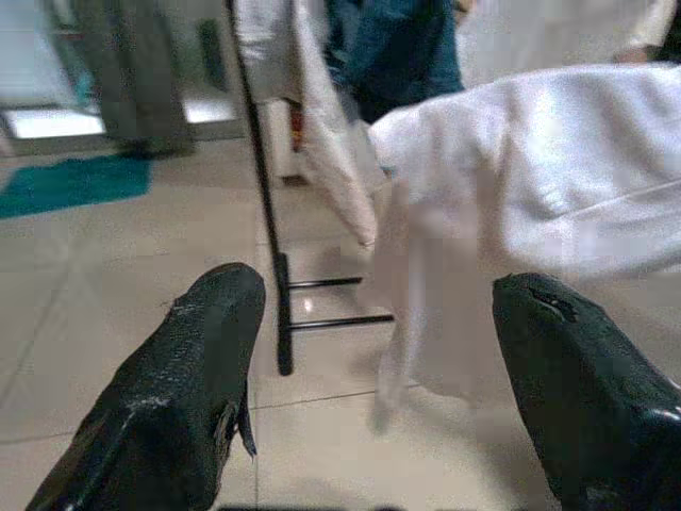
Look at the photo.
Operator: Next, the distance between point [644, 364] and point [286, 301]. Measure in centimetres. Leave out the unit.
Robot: 99.2
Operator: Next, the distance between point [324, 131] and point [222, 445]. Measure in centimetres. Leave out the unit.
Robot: 63.6
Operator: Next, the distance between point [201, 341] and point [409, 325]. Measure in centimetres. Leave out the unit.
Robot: 48.8
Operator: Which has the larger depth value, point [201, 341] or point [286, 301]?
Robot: point [286, 301]
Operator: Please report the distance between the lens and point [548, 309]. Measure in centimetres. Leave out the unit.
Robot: 7.7
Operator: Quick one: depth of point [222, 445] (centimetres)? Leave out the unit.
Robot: 7.4
